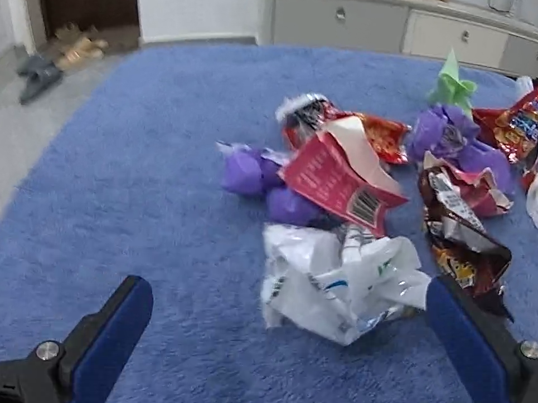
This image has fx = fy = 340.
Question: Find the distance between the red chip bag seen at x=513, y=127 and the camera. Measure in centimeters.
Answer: It's about 25.4 cm away.

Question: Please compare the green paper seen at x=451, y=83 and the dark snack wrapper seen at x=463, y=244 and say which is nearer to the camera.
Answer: It's the dark snack wrapper.

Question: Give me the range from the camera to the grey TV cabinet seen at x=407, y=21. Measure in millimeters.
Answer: Its depth is about 1329 mm.

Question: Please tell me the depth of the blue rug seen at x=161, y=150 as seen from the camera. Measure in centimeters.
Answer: Depth: 26.0 cm.

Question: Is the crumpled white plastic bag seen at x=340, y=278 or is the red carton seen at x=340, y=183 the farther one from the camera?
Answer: The red carton is further.

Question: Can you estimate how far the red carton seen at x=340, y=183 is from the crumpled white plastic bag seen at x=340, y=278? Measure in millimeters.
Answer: ~66 mm

